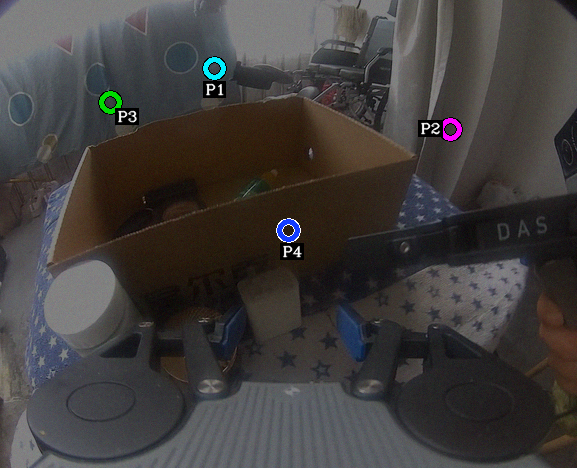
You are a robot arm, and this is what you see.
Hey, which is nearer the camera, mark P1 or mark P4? Mark P4.
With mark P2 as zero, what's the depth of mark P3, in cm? 21 centimeters.
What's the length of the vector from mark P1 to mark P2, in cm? 142 centimeters.
